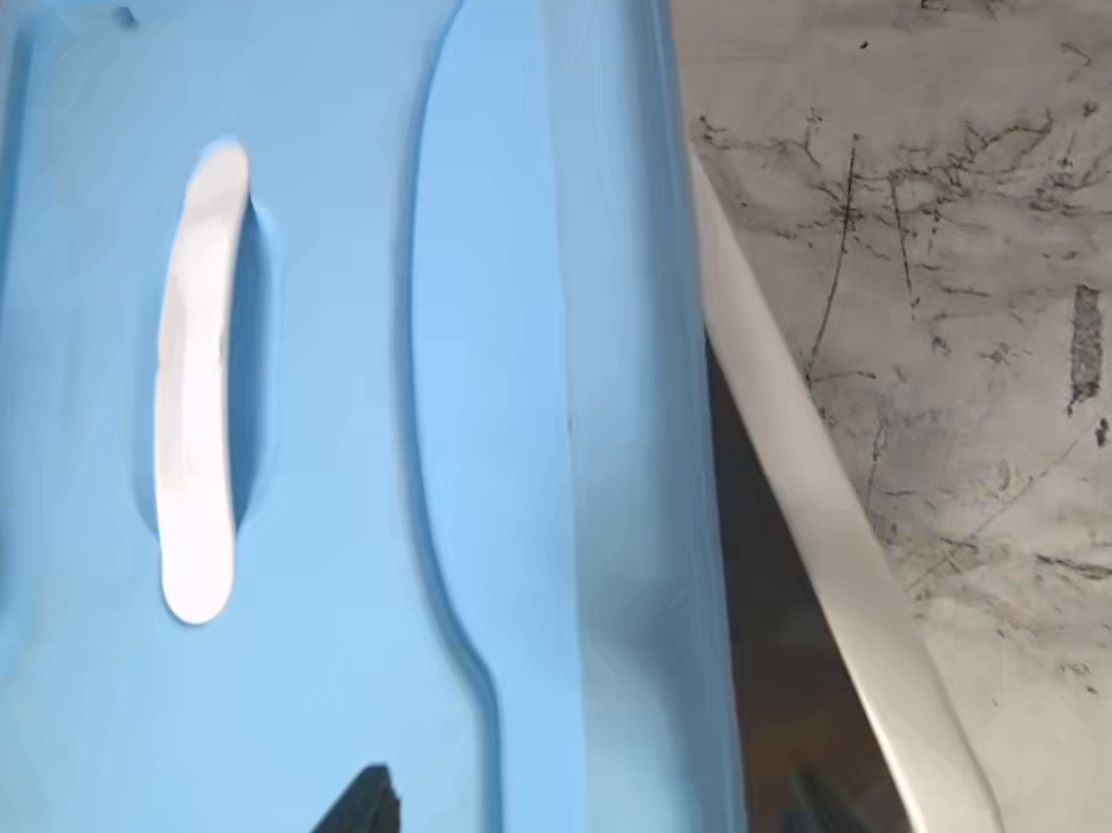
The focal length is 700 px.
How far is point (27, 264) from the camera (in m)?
0.23
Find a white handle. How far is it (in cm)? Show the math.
Location: (193, 440)
Edges: (189, 623), (207, 150)
Span in pixels = √((207 − 189)² + (623 − 150)²) = 473 px
Real span ≈ 11.8 cm
Distance from the camera = focal length × real span ÷ span in pixels = 700 × 11.8 ÷ 473 = 17.5 cm
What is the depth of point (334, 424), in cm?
15.9
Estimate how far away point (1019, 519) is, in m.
0.26
